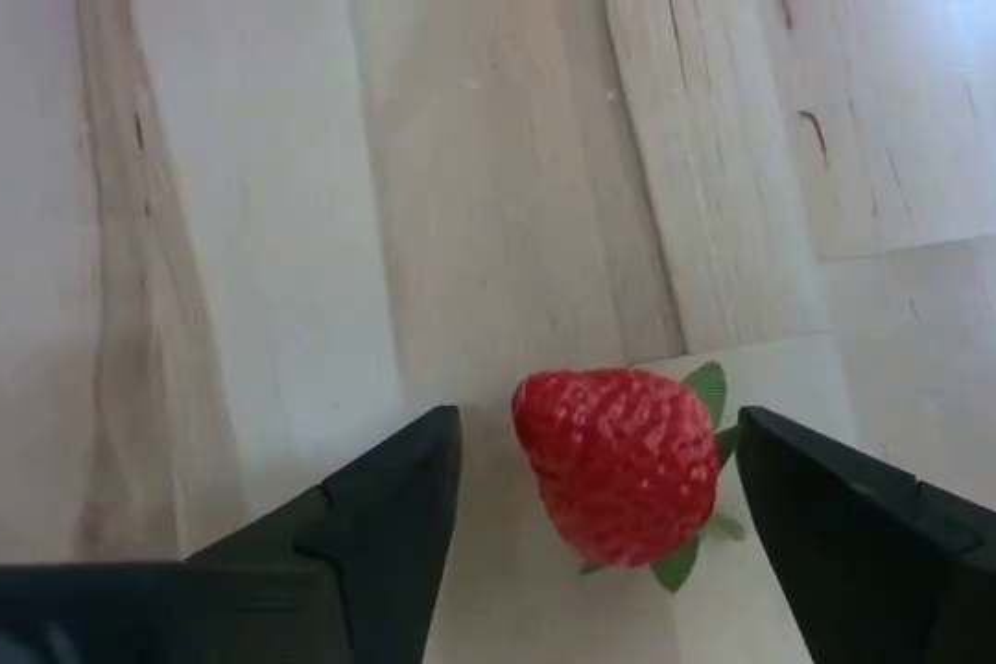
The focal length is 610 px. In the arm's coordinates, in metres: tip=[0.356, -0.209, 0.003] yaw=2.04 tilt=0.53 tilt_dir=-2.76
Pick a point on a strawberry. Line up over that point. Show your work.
Strawberry: at (615, 460)
Where the gripper would land: (616, 432)
Error right in the image ≈ -0.002 m
Error up in the image ≈ -0.004 m
Image right, in the arm's axes = (cos(yaw), sin(yaw)) = (cos(2.04), sin(2.04)) = (-0.452, 0.892)
Image up, in the arm's axes = (-sin(yaw), cos(yaw)) = (-0.892, -0.452)
Move = error right * image right + error up * image up = -0.002 * (-0.452, 0.892) + (-0.004) * (-0.892, -0.452) = (0.004, 0.000) m
Target = tip + move = (0.356, -0.209) + (0.004, 0.000) = (0.360, -0.209) m
Length of the move = sqrt(0.004^2 + 0.000^2) = 0.004 m
Lined up already (within 0.02 m)? 0.004 < 0.02, so yes
